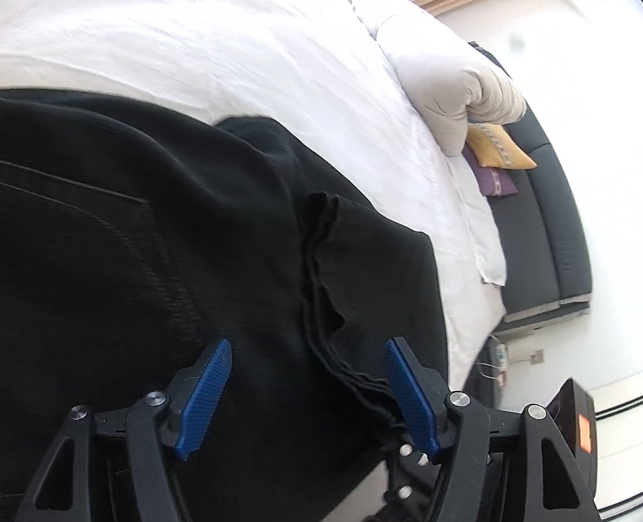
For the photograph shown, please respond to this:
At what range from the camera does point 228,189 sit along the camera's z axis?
0.132 metres

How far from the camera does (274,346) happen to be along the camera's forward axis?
0.132 meters

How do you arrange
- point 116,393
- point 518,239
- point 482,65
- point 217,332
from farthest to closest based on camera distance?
point 518,239 → point 482,65 → point 217,332 → point 116,393

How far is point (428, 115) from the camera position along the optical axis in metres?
1.040

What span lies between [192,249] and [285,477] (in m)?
0.117

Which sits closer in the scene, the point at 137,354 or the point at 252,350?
the point at 137,354

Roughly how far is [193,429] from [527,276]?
2.107 m

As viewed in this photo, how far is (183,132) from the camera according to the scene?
126 mm

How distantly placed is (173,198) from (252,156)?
5.7 centimetres

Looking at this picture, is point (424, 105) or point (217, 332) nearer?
point (217, 332)

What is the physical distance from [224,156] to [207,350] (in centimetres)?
10.0

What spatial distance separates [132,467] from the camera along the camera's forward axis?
0.123ft

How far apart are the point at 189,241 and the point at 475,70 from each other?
1.269 meters

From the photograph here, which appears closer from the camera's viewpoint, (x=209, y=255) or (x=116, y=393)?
(x=116, y=393)

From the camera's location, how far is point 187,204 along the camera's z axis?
0.366 ft

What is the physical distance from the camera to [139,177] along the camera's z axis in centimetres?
9.9

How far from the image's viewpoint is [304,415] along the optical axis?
0.416 ft

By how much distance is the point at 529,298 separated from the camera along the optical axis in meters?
1.582

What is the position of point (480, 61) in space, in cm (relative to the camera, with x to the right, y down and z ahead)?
(68.3, -85.5, 84.8)

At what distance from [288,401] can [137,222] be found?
0.106 metres

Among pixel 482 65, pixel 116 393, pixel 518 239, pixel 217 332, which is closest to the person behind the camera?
pixel 116 393

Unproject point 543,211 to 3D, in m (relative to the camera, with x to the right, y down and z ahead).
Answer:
(1.588, -0.365, 1.557)

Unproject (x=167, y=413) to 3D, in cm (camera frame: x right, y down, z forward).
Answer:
(-4.2, 4.1, 6.1)
